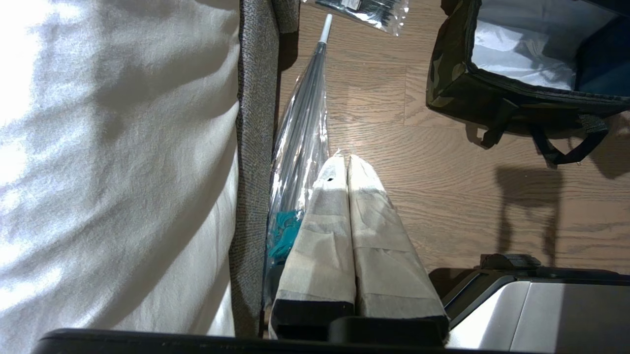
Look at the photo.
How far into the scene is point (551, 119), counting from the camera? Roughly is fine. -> About 58 cm.
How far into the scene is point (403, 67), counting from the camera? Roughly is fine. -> About 68 cm.
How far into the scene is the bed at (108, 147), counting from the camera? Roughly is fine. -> About 15 cm.
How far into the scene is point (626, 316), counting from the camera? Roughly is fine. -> About 39 cm.
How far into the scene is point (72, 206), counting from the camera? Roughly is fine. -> About 13 cm.
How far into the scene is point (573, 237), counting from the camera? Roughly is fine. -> About 64 cm.
